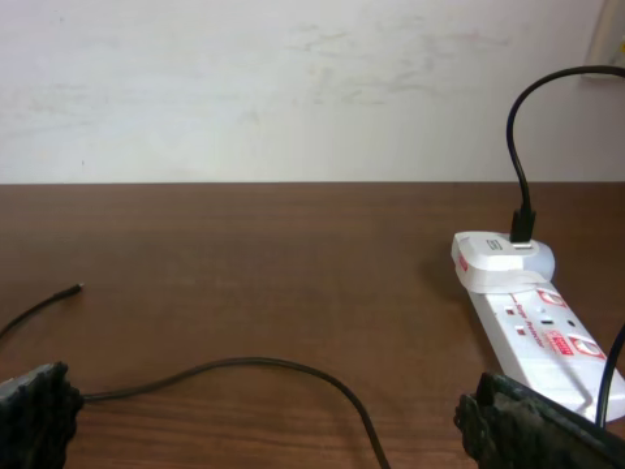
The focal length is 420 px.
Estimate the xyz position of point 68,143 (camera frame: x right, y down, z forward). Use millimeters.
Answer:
(-362, -134, 594)

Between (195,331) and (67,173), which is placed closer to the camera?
(195,331)

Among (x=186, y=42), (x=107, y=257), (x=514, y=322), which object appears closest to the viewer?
(x=514, y=322)

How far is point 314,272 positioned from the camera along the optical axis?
42.6 centimetres

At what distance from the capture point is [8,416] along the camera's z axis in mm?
69

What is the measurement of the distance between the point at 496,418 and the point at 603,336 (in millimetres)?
331

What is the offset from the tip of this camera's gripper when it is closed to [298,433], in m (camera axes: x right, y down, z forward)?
(-0.001, 0.093, 0.177)

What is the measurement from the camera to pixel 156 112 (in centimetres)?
57.3

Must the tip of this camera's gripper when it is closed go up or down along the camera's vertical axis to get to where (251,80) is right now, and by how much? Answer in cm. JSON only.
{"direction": "up", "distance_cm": 23.9}

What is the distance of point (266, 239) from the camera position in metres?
0.486

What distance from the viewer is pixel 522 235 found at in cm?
36.2

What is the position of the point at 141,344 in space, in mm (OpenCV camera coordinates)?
(-141, 91, 336)

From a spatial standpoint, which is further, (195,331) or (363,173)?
(363,173)

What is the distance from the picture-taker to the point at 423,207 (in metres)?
0.554

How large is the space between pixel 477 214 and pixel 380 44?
242 mm

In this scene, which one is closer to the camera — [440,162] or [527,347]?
[527,347]

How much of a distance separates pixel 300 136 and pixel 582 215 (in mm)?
366

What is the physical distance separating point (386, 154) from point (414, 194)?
7.1cm

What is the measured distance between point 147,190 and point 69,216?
11.6cm

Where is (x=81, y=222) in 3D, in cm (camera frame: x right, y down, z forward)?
(-30.0, -1.6, 52.1)

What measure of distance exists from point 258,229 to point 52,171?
364mm

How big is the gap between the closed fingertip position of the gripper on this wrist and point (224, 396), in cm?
22.2

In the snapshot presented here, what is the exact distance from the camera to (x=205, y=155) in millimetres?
605

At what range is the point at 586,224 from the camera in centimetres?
51.8

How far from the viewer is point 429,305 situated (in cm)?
38.5

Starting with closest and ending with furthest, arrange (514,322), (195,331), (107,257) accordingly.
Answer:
(514,322) < (195,331) < (107,257)

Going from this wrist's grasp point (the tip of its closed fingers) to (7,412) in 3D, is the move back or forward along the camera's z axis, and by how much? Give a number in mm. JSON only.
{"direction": "back", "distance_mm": 26}
